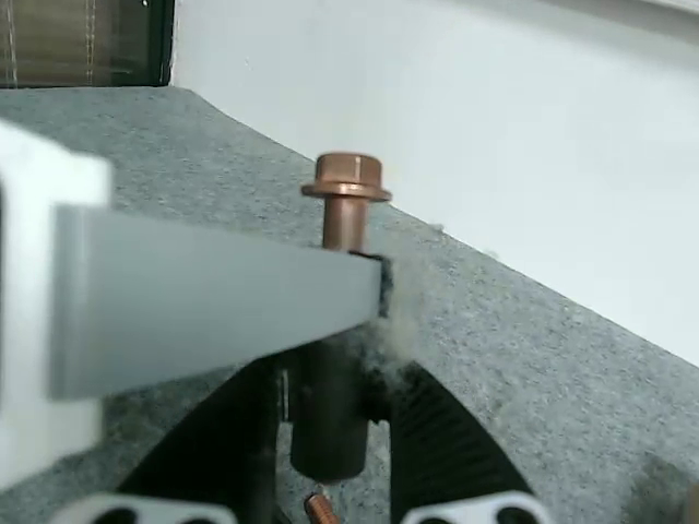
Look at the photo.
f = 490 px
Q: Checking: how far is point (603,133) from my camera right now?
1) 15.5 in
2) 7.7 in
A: 1)
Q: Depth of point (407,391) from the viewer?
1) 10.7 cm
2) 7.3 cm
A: 1)
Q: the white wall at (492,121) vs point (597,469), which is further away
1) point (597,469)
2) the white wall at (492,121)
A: 2)
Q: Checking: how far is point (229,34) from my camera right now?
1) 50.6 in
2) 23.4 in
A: 2)
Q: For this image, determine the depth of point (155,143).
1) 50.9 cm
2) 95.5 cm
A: 1)
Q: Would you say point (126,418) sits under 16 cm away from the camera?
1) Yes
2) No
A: 2)
